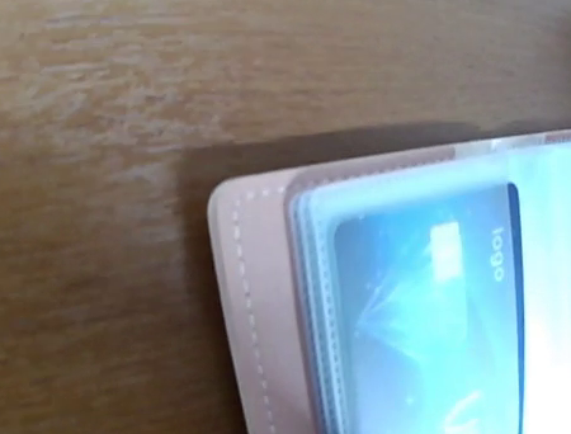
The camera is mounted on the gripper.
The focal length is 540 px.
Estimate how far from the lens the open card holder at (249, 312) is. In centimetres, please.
8.5
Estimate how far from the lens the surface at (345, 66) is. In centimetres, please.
10.1
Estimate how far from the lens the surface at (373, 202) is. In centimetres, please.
9.4
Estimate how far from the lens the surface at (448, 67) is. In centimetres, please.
11.5
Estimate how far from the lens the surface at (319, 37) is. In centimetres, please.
9.8
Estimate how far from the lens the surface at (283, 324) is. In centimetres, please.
8.7
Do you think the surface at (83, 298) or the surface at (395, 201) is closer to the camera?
surface at (83, 298)
